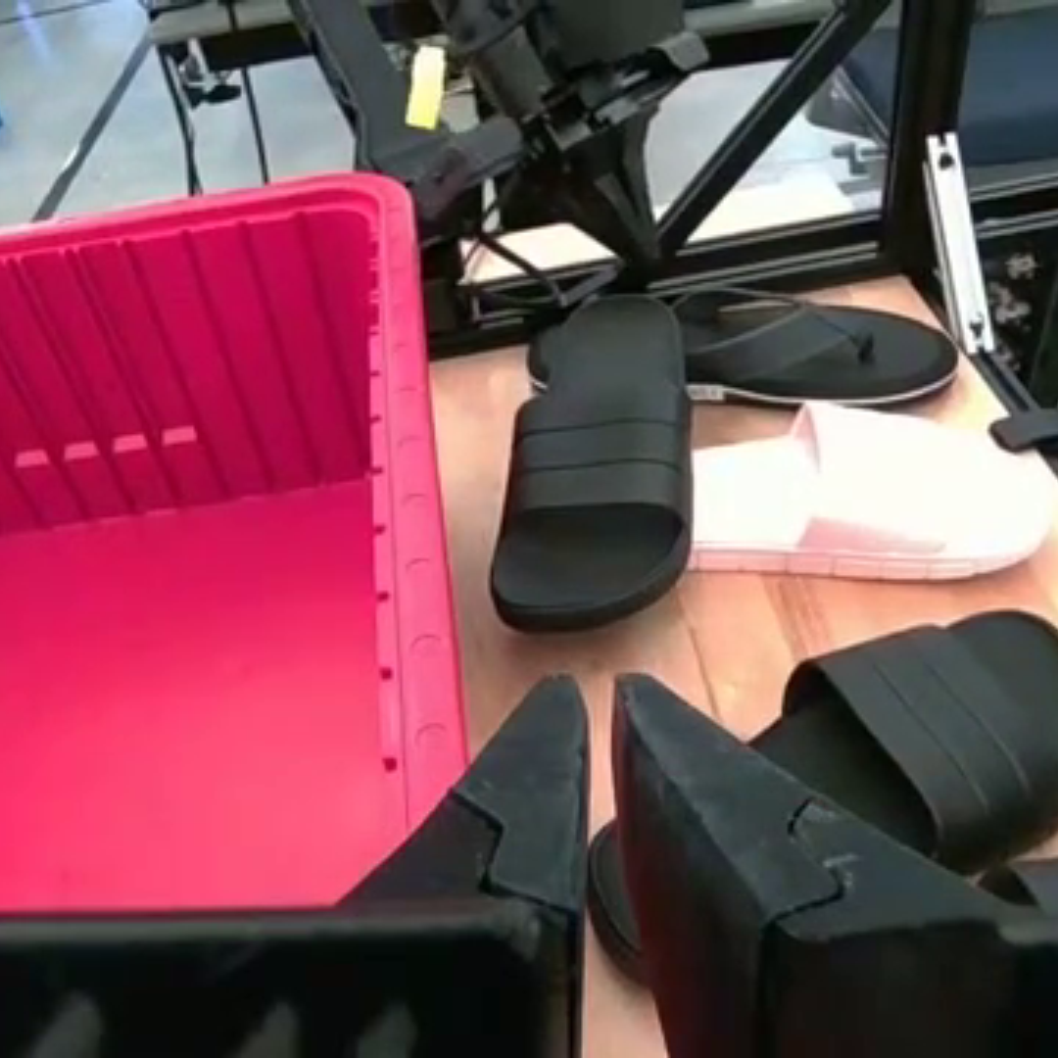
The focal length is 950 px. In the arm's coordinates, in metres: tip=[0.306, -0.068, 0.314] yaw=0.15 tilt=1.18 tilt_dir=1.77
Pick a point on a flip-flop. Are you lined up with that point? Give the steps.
Flip-flop: at (595, 524)
Going straight down, the gripper lands: below the image
Offset right in the image ~ 0.005 m
Offset up in the image ~ 0.309 m
Image right, in the arm's axes = (cos(yaw), sin(yaw)) = (cos(0.15), sin(0.15)) = (0.989, 0.149)
Image up, in the arm's axes = (-sin(yaw), cos(yaw)) = (-0.149, 0.989)
Move = offset right * image right + offset up * image up = 0.005 * (0.989, 0.149) + 0.309 * (-0.149, 0.989) = (-0.041, 0.306) m
Target = tip + move = (0.306, -0.068) + (-0.041, 0.306) = (0.265, 0.238) m
Distance to move = sqrt((-0.041)**2 + 0.306**2) = 0.309 m
Lined up (within 0.02 m)? 0.309 >= 0.02, so no
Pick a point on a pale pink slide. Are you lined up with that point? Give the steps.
Pale pink slide: at (874, 498)
Going straight down, the gripper lands: below the image
Offset right in the image ~ 0.154 m
Offset up in the image ~ 0.314 m
Image right, in the arm's axes = (cos(yaw), sin(yaw)) = (cos(0.15), sin(0.15)) = (0.989, 0.149)
Image up, in the arm's axes = (-sin(yaw), cos(yaw)) = (-0.149, 0.989)
Move = offset right * image right + offset up * image up = 0.154 * (0.989, 0.149) + 0.314 * (-0.149, 0.989) = (0.106, 0.333) m
Target = tip + move = (0.306, -0.068) + (0.106, 0.333) = (0.412, 0.265) m
Distance to move = sqrt(0.106**2 + 0.333**2) = 0.349 m
Lined up (within 0.02 m)? 0.349 >= 0.02, so no
